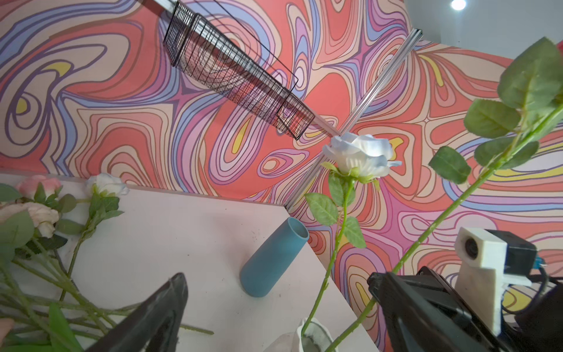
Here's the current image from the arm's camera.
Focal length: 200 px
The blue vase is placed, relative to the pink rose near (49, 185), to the right in this shot.
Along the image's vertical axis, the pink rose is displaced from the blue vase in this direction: up.
